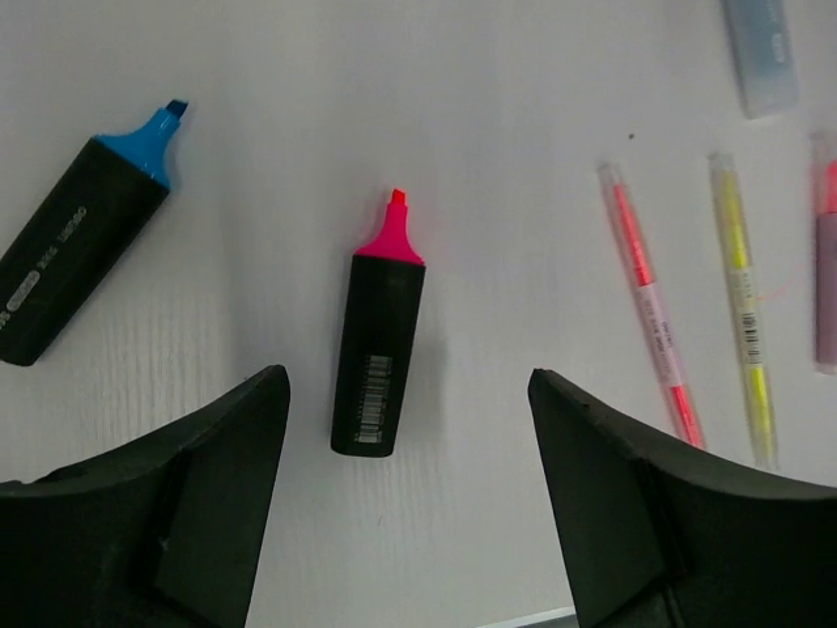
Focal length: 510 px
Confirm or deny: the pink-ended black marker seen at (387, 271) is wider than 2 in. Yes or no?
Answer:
no
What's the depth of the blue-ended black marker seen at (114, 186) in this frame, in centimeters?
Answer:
15.8
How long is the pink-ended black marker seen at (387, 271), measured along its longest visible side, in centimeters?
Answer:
9.8
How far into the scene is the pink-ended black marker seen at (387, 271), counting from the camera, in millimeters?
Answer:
182
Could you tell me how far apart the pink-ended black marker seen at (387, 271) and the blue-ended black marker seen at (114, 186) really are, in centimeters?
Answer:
9.1
